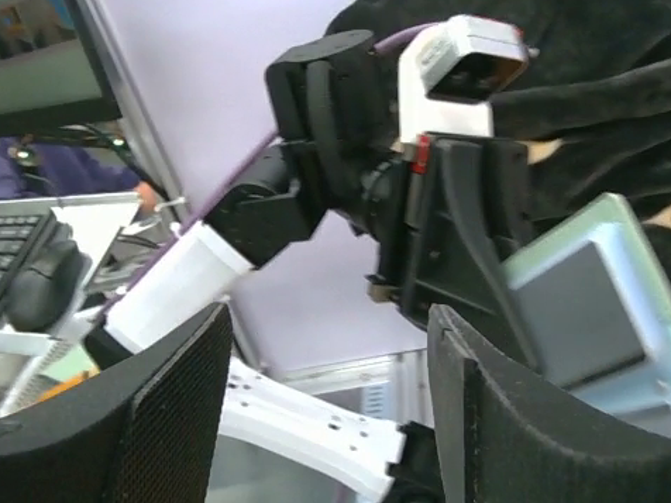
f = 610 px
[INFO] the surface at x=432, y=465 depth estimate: 560 mm
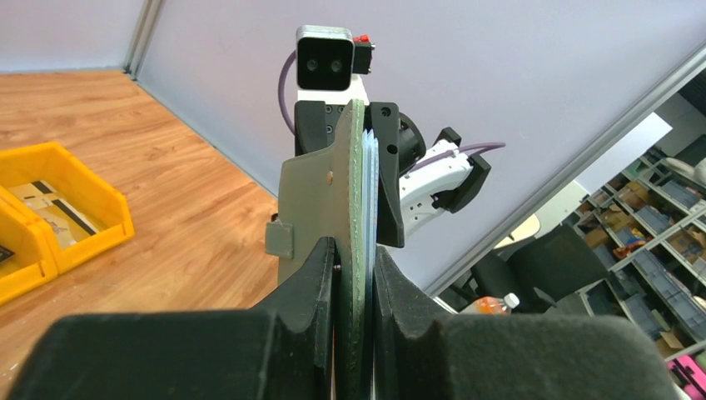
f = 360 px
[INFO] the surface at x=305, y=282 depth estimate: 99 mm
